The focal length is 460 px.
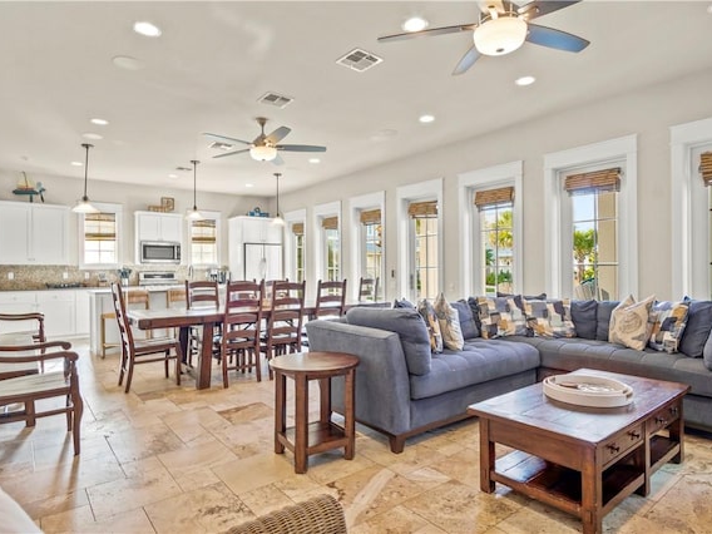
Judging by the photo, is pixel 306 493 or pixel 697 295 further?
pixel 697 295

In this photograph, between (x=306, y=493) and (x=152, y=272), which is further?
(x=152, y=272)

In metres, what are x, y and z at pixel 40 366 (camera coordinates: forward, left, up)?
(4.37, 2.92, -0.93)

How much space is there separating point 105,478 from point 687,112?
5.07 meters

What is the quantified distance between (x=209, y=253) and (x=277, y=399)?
695 cm

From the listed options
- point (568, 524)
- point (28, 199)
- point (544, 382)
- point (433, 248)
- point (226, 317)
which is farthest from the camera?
point (28, 199)

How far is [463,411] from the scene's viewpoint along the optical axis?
3362 mm

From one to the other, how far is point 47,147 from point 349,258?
4427 millimetres

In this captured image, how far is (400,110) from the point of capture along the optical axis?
4679 millimetres

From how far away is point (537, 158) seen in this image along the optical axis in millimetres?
4993

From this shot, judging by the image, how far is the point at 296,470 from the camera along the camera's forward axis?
269cm

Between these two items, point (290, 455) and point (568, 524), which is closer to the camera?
point (568, 524)

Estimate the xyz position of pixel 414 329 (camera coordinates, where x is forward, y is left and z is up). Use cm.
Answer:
(308, -39, -41)

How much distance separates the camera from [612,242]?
4.55 metres

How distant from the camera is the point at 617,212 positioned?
4.50 meters

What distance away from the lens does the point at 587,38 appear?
10.6 ft

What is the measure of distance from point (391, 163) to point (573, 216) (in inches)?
112

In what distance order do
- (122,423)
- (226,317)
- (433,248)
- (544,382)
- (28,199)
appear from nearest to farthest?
1. (544,382)
2. (122,423)
3. (226,317)
4. (433,248)
5. (28,199)

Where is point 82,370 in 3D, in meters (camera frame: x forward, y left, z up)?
(5.30, 3.08, -1.17)

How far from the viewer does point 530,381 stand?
3.94 metres

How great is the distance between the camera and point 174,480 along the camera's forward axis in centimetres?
262

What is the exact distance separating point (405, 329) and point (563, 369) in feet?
5.31

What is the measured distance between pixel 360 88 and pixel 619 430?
3.27 meters
